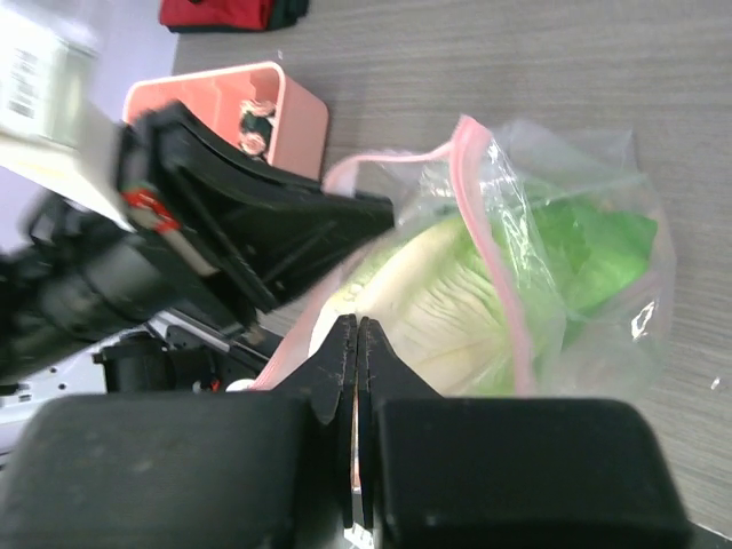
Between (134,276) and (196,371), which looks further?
(196,371)

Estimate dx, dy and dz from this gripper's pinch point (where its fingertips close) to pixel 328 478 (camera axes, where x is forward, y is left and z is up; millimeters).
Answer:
(-94, 2, -7)

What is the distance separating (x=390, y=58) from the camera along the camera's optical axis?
46.1 cm

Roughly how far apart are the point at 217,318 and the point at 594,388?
263 mm

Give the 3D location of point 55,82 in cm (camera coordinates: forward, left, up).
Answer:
(13.1, 9.2, 5.6)

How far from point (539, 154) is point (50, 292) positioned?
341 millimetres

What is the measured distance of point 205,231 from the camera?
0.185m

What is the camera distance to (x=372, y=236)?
24.3 centimetres

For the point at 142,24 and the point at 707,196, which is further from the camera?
the point at 142,24

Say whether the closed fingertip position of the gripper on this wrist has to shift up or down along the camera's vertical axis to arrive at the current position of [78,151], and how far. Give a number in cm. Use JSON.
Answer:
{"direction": "up", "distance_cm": 5.8}

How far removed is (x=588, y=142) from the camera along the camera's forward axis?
1.148 feet

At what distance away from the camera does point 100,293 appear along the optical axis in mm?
190

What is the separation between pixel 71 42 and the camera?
129mm

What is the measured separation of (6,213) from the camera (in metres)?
0.620

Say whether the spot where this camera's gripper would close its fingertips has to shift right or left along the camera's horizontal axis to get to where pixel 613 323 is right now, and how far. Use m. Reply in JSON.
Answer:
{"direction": "right", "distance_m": 0.175}

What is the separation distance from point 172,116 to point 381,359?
14.7cm

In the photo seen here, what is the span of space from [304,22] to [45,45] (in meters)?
0.471

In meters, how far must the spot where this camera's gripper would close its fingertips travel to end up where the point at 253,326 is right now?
0.087

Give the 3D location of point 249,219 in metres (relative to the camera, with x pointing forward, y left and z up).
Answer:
(0.200, 0.053, 0.024)

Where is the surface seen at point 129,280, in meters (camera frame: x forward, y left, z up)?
(0.191, 0.102, -0.003)

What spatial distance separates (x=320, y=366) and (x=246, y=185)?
0.124 metres

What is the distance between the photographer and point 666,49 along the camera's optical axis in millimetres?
324

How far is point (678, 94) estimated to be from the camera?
1.042ft

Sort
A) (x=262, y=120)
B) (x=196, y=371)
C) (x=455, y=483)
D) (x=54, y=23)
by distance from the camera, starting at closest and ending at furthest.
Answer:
(x=455, y=483), (x=54, y=23), (x=262, y=120), (x=196, y=371)

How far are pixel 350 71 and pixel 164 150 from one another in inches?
14.49

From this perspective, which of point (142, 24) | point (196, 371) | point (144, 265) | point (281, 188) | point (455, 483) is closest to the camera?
point (455, 483)

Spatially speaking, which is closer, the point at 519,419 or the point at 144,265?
the point at 519,419
